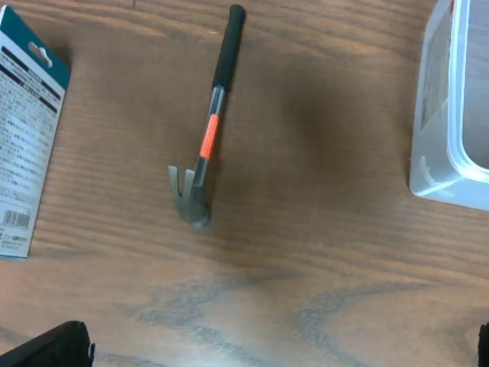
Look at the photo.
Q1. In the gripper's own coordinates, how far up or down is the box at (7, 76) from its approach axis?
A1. You'd move 4.5 centimetres up.

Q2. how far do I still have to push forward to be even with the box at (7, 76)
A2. About 16.7 centimetres along the axis.

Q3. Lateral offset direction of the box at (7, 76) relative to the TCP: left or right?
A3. The box at (7, 76)? left.

